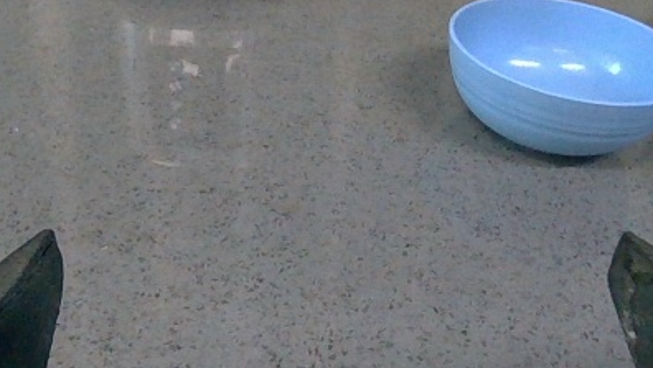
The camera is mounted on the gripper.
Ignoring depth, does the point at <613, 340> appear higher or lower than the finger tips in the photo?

lower

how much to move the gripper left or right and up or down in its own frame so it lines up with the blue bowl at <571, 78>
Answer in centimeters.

19 cm to the right, 12 cm down

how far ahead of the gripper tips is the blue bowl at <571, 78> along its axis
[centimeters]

~30 cm

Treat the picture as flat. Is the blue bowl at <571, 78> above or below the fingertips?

above

